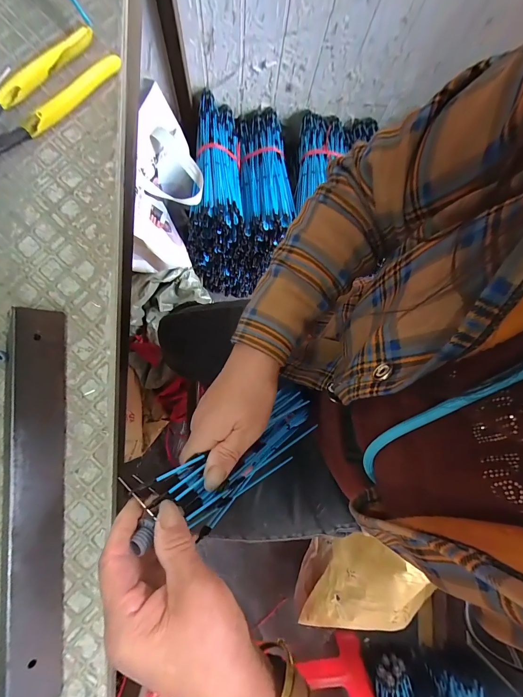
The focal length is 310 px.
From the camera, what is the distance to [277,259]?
11.08 inches

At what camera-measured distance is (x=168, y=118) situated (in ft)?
2.052

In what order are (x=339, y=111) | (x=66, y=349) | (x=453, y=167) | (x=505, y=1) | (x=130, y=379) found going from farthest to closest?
1. (x=130, y=379)
2. (x=339, y=111)
3. (x=505, y=1)
4. (x=66, y=349)
5. (x=453, y=167)

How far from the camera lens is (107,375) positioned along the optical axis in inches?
10.57

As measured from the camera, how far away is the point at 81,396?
0.872ft

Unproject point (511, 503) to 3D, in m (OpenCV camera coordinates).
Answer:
(0.128, 0.082, 0.149)

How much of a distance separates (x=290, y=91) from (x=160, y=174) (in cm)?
34.6

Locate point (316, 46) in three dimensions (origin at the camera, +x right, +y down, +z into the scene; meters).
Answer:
(0.107, -0.577, 0.660)

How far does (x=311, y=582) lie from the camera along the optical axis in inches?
31.93

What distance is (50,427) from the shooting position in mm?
252

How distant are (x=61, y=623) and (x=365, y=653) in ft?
3.780

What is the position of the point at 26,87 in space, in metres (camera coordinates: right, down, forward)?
(-0.208, -0.226, 0.297)

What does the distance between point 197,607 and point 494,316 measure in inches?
8.59

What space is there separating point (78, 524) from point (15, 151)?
336mm

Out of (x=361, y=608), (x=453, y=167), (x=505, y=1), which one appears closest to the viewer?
(x=453, y=167)

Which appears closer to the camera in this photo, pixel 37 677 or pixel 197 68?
pixel 37 677

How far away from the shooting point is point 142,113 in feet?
2.034

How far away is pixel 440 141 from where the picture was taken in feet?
0.699

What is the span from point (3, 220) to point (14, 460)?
21.0 cm

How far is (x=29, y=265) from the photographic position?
0.924 ft

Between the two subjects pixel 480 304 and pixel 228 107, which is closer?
pixel 480 304

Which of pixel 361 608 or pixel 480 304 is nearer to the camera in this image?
pixel 480 304

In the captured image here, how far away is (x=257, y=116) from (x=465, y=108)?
695 millimetres
